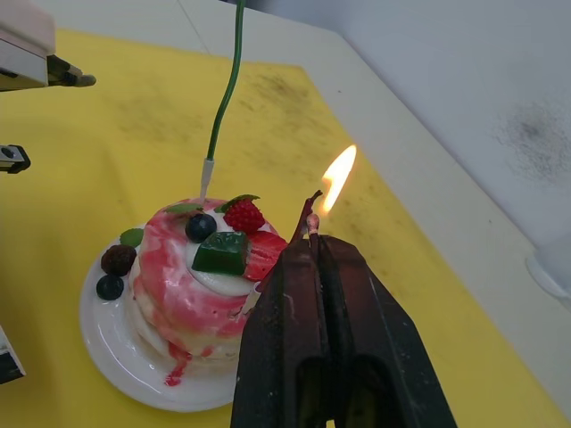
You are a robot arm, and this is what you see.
Can you estimate how far point (x=515, y=179) is from point (x=277, y=100) in inches? 17.0
closest to cam between point (x=157, y=270) and point (x=277, y=100)? point (x=157, y=270)
Which has the larger depth value, point (x=194, y=307) or point (x=541, y=377)? point (x=541, y=377)
Give me the depth of point (x=160, y=112). [inches] 13.1
At what distance from the camera does point (x=90, y=362) appear in inches? 7.2
how far away is point (x=541, y=377) from point (x=157, y=270)
[inches] 16.0
